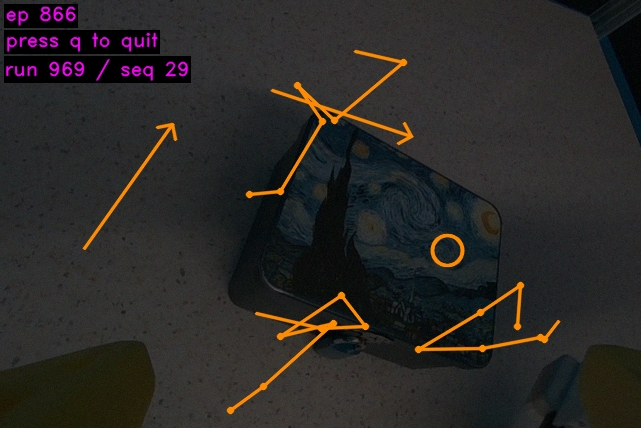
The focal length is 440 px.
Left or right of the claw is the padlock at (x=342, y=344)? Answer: left
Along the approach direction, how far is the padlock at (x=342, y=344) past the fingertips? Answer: roughly 15.4 cm
